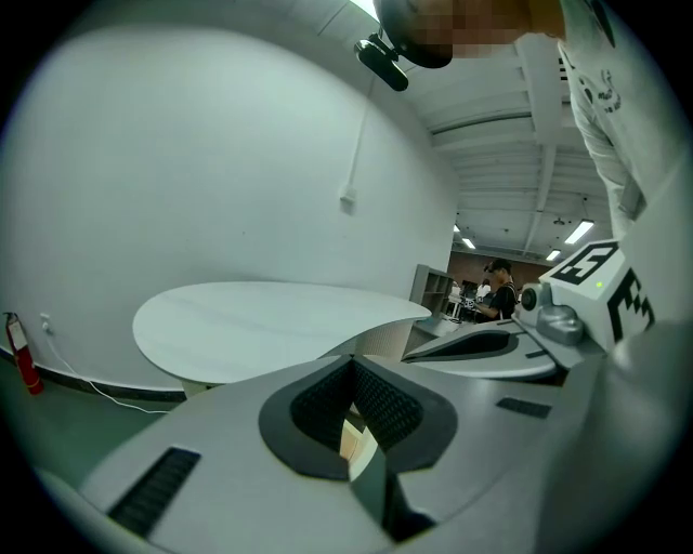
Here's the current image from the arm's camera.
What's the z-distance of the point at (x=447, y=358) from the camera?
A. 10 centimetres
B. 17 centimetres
A
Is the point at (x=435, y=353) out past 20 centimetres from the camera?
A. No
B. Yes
A
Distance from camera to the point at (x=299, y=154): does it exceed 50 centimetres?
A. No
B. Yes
B
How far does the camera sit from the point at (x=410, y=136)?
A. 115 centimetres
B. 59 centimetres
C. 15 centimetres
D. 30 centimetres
A
